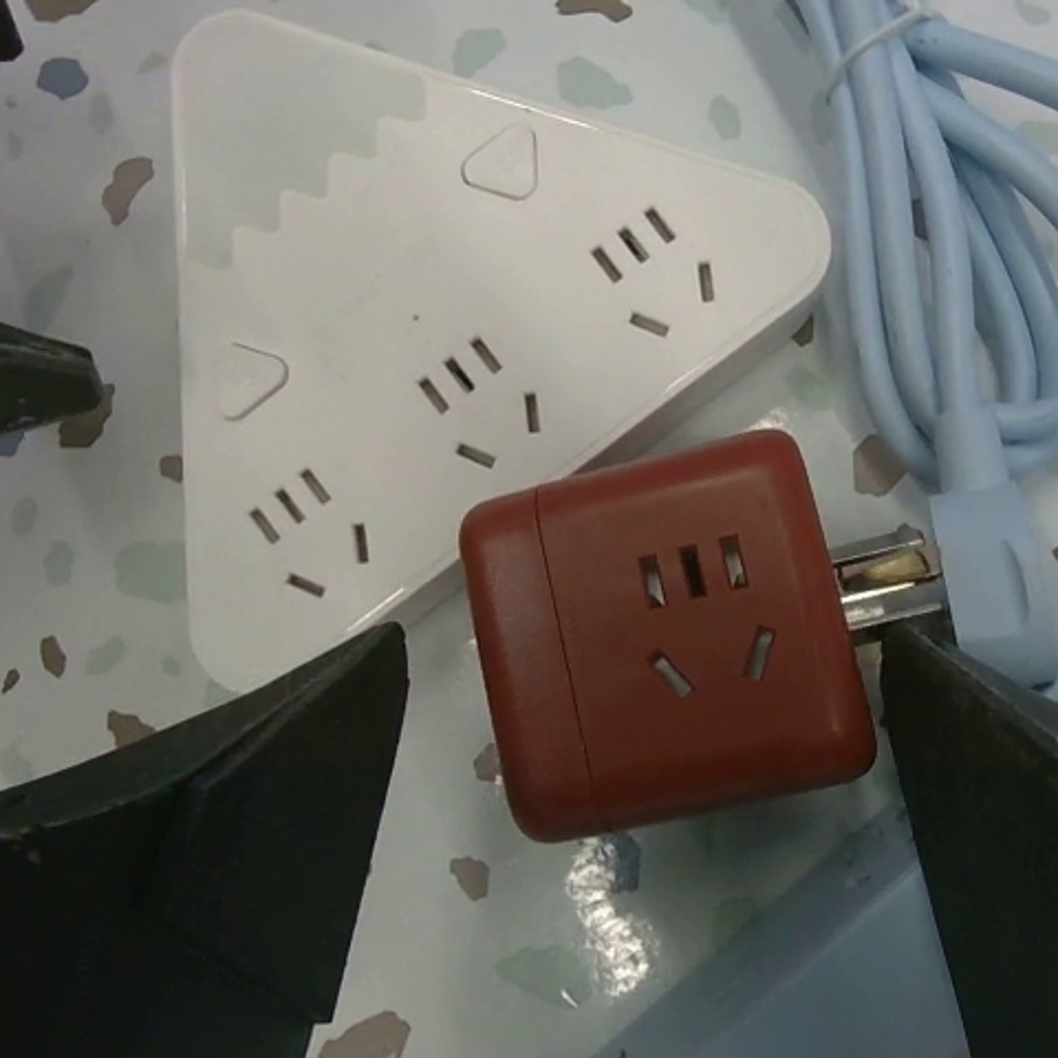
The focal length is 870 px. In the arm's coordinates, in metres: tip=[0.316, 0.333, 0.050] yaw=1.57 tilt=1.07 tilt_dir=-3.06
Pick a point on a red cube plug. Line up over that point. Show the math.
Red cube plug: pixel (666, 629)
Going straight down, the gripper lands at: (641, 646)
Error right in the image ≈ 0.007 m
Error up in the image ≈ 0.002 m
Image right, in the arm's axes = (cos(yaw), sin(yaw)) = (cos(1.57), sin(1.57)) = (0.001, 1.000)
Image up, in the arm's axes = (-sin(yaw), cos(yaw)) = (-1.000, 0.001)
Move = error right * image right + error up * image up = 0.007 * (0.001, 1.000) + 0.002 * (-1.000, 0.001) = (-0.002, 0.007) m
Goal = tip + move = (0.316, 0.333) + (-0.002, 0.007) = (0.314, 0.340) m
Length of the move = sqrt((-0.002)^2 + 0.007^2) = 0.007 m
Lined up before moving (within 0.02 m)? 0.007 < 0.02, so yes
